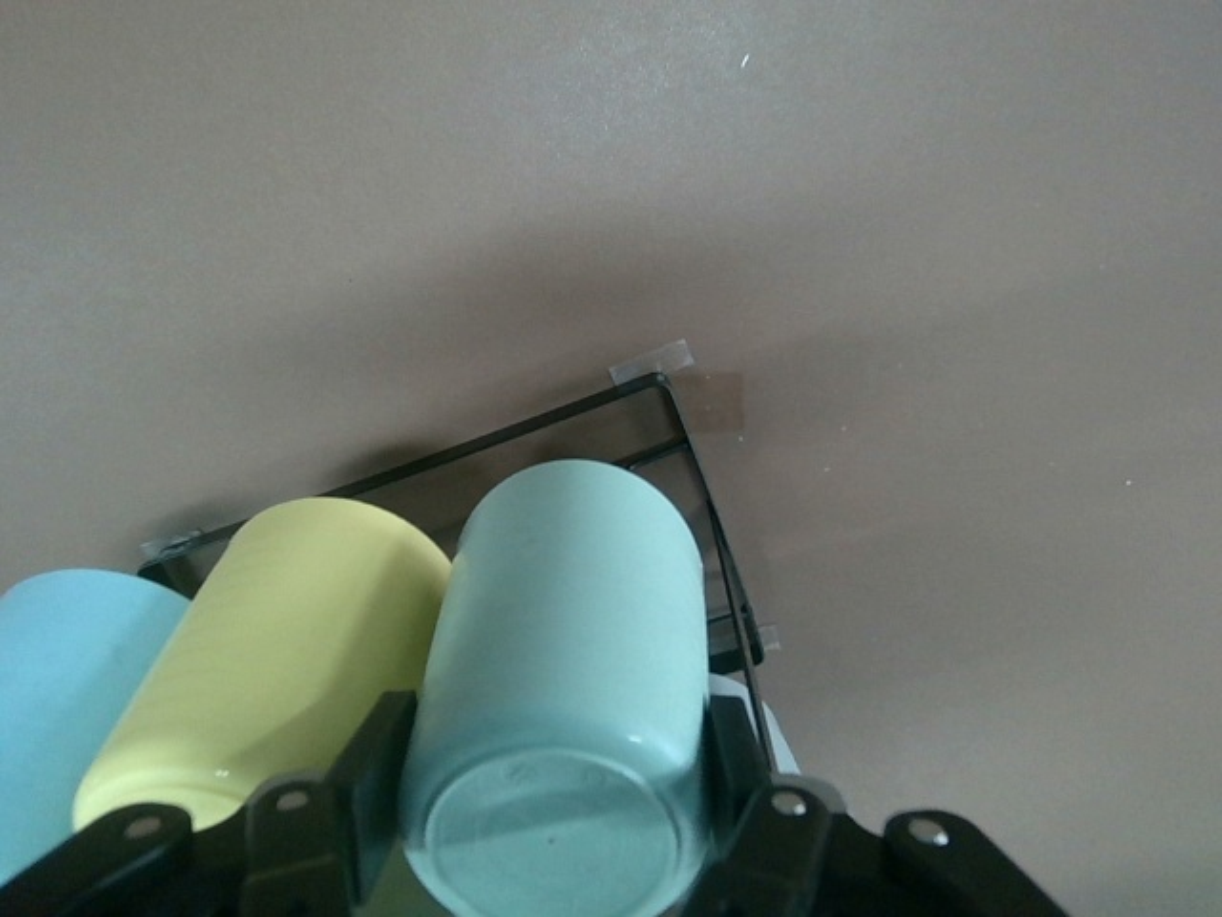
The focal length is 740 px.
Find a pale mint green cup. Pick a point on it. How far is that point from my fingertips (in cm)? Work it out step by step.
Where the fingertips would meet: at (567, 730), depth ≈ 16.4 cm
Pale mint green cup: at (564, 650), depth ≈ 13.1 cm
Forward = object depth - fingertip depth = 13.1 - 16.4 = -3.3 cm
Right of the fingertips ≈ 0.2 cm
Down from the fingertips ≈ -2.6 cm
Total distance = √(forward² + right² + down²) = √((-3.3)² + 0.2² + (-2.6)²) = 4.2 cm
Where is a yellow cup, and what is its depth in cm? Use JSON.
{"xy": [289, 642], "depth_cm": 16.0}
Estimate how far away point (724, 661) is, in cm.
31.3
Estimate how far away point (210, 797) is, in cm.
13.5
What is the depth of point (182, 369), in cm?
27.4
